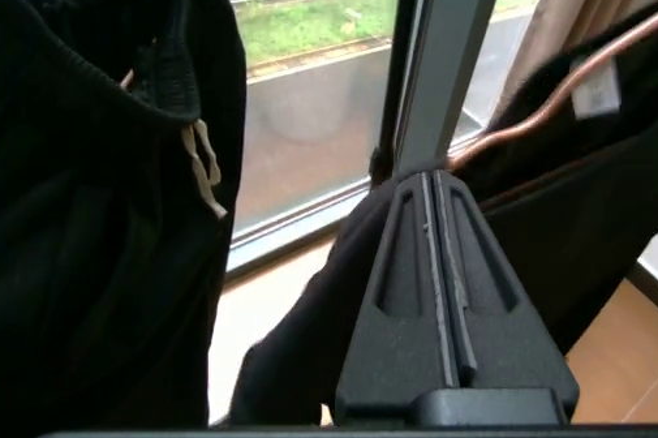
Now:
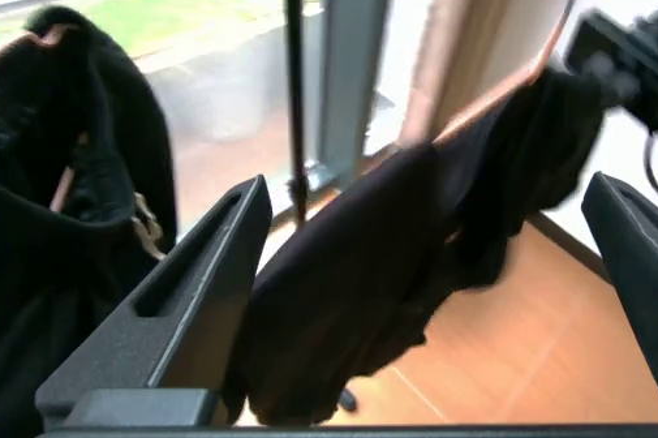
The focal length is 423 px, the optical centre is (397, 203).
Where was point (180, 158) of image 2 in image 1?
[254, 144]
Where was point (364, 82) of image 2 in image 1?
[450, 87]
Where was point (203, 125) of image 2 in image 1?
[281, 114]
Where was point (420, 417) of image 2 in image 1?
out of view
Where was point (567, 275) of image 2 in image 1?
[653, 330]
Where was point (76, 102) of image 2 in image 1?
out of view
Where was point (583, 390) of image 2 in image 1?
out of view
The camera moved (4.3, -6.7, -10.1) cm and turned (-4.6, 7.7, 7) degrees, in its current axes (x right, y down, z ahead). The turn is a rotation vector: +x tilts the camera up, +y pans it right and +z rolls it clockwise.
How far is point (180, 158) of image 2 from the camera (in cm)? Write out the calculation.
Same point in image 1: (254, 144)
Lens distortion: small
Corrected for the turn = (254, 144) rotated by (4.6, -7.7, -7) degrees = (176, 127)
Parallax in y = 127 − 158 = -31 px
Pixels from centre = 127 − 203 = -76 px
Depth = (focal length × move down − pixels from centre × move ahead) / parallax = (423 × (-6.7) − (-76) × (-10.1)) / (-31) = (-2834.1 − 767.6) / (-31) = -3601.7 / (-31) = 116.2 cm
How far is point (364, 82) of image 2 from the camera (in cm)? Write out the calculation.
Same point in image 1: (450, 87)
Lens distortion: small
Corrected for the turn = (450, 87) rotated by (4.6, -7.7, -7) degrees = (377, 48)
Parallax in y = 48 − 82 = -34 px
Pixels from centre = 48 − 203 = -155 px
Depth = (focal length × move down − pixels from centre × move ahead) / parallax = (423 × (-6.7) − (-155) × (-10.1)) / (-34) = (-2834.1 − 1565.5) / (-34) = -4399.6 / (-34) = 129.4 cm
